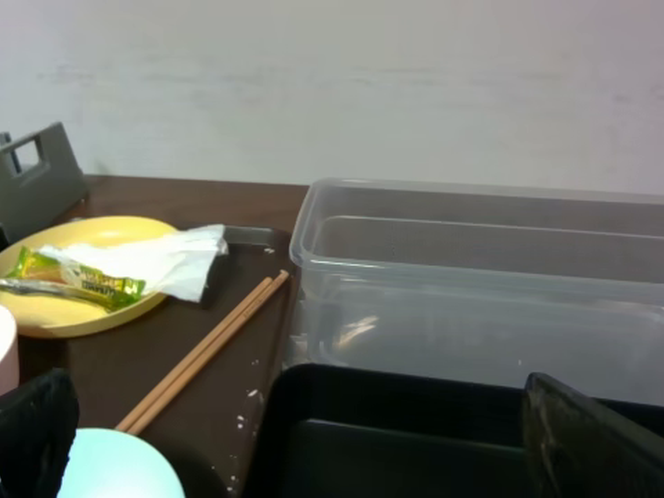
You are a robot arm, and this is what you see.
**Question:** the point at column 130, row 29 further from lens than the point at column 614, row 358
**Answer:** Yes

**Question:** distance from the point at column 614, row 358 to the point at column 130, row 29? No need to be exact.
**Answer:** 61 cm

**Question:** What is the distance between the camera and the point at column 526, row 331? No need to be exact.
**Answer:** 36 cm

